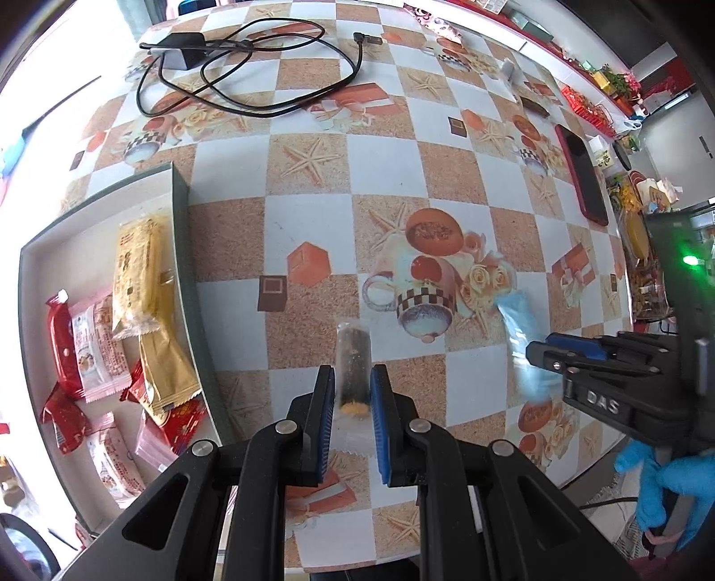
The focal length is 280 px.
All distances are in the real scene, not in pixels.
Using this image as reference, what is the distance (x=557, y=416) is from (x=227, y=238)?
377 mm

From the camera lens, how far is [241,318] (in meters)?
0.190

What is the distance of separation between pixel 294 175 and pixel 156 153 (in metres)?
0.147

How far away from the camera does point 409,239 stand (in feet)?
0.709

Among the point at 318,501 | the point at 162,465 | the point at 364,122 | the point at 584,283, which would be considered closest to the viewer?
the point at 162,465

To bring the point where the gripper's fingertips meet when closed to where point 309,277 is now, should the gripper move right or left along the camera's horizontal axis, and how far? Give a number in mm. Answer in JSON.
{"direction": "left", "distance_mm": 31}

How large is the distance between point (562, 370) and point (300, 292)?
8.14 inches

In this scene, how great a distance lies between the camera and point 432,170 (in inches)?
8.93

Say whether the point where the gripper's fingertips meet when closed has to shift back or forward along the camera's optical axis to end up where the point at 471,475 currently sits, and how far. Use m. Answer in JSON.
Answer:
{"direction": "back", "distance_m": 0.067}

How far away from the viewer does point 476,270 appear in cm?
22.4

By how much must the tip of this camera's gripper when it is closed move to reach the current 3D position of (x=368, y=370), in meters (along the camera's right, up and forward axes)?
(0.008, 0.003, 0.001)

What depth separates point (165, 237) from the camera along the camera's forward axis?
0.178 m

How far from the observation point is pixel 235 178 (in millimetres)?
197

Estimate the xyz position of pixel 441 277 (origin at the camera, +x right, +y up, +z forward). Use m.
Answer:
(0.074, 0.023, 0.218)

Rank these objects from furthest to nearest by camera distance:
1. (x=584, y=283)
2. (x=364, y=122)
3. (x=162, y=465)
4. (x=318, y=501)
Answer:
(x=584, y=283) > (x=364, y=122) > (x=318, y=501) > (x=162, y=465)

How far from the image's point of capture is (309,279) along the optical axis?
200mm

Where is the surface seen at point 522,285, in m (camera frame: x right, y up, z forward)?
(0.166, 0.019, 0.232)

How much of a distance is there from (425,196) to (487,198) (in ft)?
0.237

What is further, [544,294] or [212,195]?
[544,294]

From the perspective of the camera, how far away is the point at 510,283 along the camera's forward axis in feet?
0.754

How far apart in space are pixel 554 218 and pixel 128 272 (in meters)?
0.424

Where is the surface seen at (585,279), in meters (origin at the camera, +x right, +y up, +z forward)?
(0.295, 0.031, 0.254)

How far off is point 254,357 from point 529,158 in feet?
1.221

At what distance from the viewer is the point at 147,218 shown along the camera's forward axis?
161mm

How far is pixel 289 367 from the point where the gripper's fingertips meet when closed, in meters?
0.077

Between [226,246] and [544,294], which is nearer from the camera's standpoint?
[226,246]
